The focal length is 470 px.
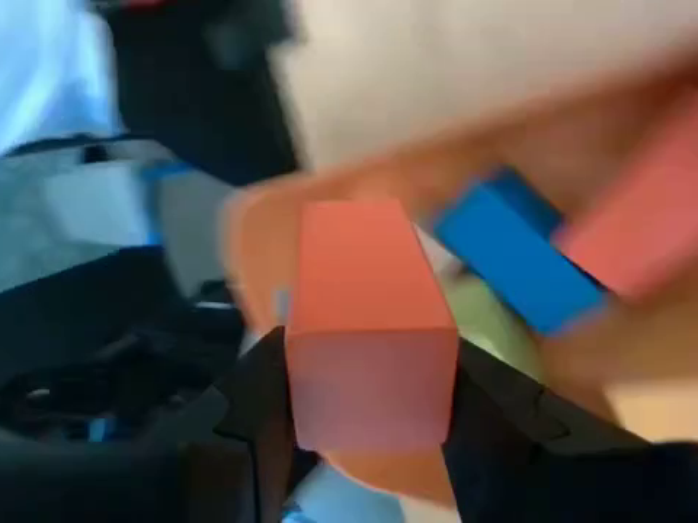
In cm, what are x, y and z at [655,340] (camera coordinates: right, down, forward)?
(11.4, 3.0, 18.4)

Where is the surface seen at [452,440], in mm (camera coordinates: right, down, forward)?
(19, 34, 89)

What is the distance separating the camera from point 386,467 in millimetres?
226

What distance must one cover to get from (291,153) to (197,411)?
0.729 ft

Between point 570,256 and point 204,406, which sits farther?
point 570,256

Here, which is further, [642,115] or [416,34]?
[416,34]

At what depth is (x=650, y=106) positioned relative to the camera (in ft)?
0.542

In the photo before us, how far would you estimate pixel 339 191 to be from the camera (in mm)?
208

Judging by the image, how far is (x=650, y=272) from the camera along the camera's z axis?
0.157 metres

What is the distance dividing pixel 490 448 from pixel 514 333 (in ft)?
0.468

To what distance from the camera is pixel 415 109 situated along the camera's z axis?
216 millimetres

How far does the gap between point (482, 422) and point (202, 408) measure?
0.044 metres

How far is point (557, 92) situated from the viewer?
174 millimetres

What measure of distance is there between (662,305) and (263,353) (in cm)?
16.6

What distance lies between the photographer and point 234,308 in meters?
0.402

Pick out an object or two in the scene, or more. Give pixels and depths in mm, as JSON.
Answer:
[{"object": "orange brick", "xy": [370, 327], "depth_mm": 81}]

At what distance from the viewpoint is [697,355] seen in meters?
0.159

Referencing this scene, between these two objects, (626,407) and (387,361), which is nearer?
(387,361)
